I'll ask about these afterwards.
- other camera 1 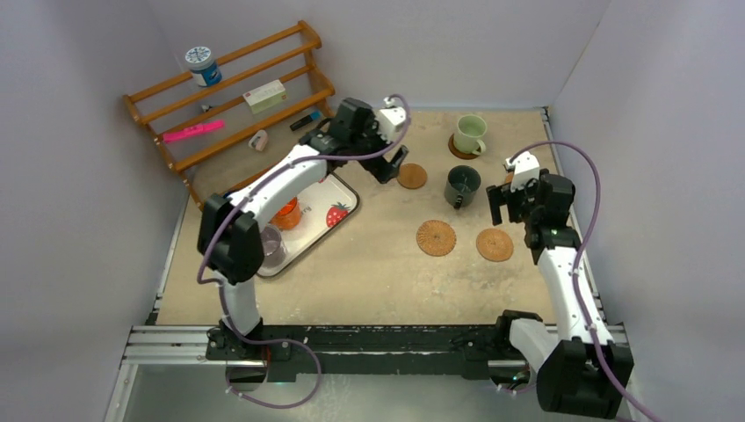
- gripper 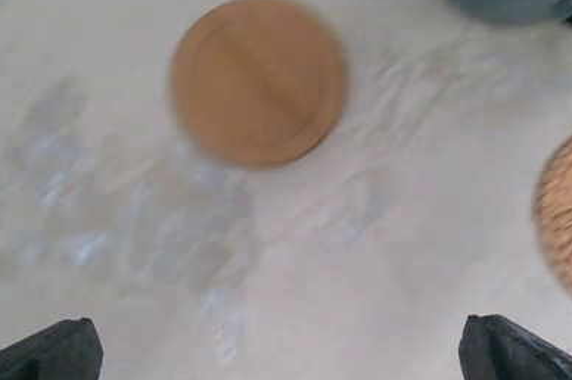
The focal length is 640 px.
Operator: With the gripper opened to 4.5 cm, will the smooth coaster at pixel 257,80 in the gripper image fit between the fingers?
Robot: No.
